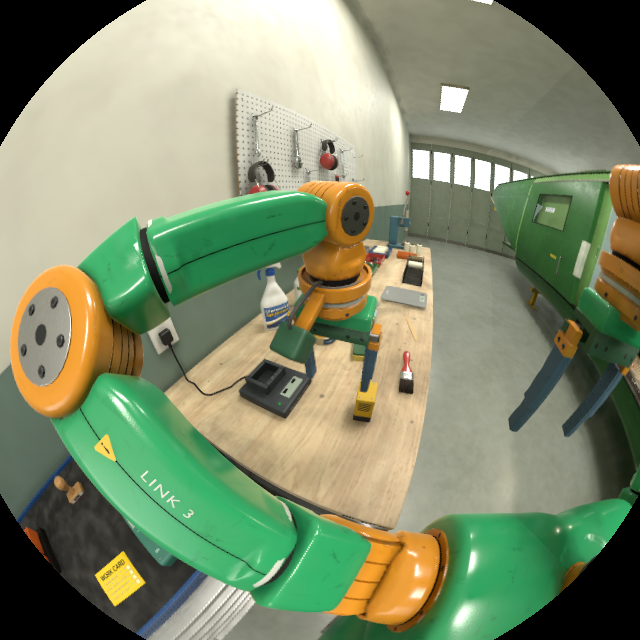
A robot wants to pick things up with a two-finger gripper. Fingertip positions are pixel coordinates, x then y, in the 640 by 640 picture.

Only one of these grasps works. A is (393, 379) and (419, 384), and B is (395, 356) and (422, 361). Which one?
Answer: A

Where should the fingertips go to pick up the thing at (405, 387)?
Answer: [[394, 369], [418, 381]]

